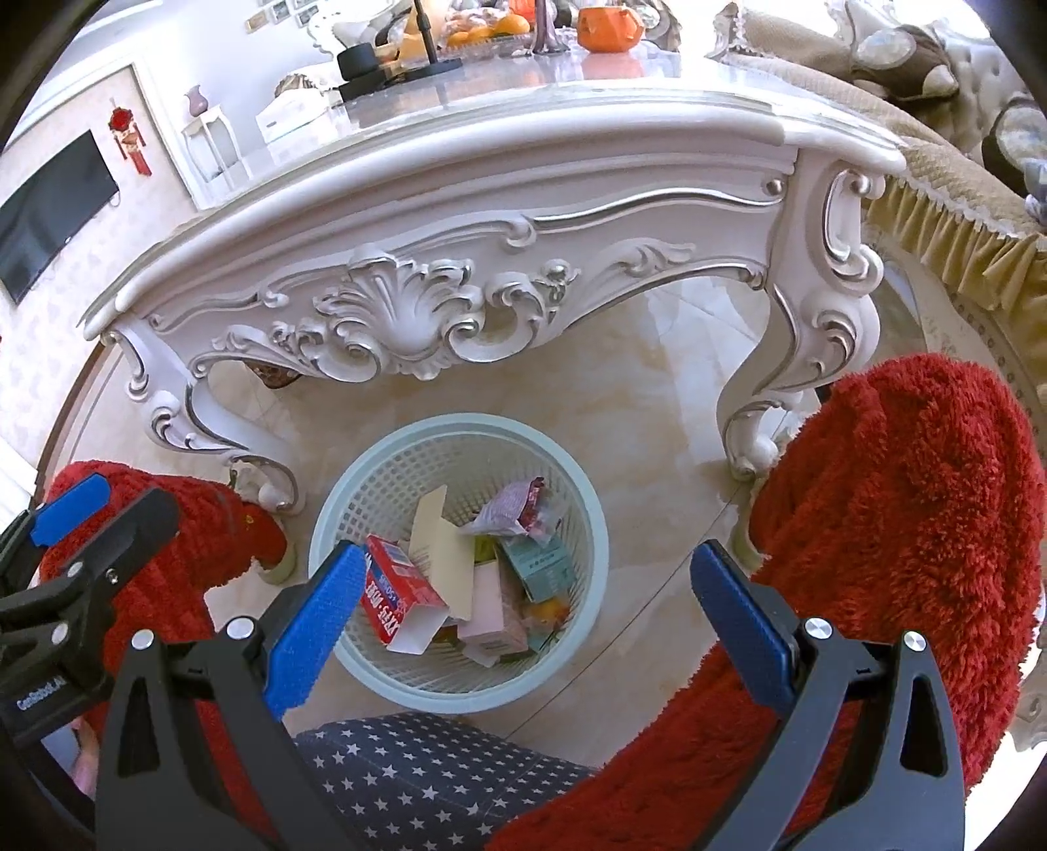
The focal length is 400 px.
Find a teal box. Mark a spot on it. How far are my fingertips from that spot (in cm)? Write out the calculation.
Where the fingertips would meet: pixel (534, 539), depth ≈ 12.9 cm
Teal box: pixel (543, 568), depth ≈ 32.1 cm
Forward = object depth - fingertip depth = 32.1 - 12.9 = 19.2 cm
Right of the fingertips ≈ 0.9 cm
Down from the fingertips ≈ 8.0 cm
Distance = sqrt(forward^2 + right^2 + down^2) = sqrt(19.2^2 + 0.9^2 + 8.0^2) = 20.8 cm
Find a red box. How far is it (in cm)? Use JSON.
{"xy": [405, 610], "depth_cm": 25.7}
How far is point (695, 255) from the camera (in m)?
0.26
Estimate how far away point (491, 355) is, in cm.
31.3
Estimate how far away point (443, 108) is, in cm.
15.5
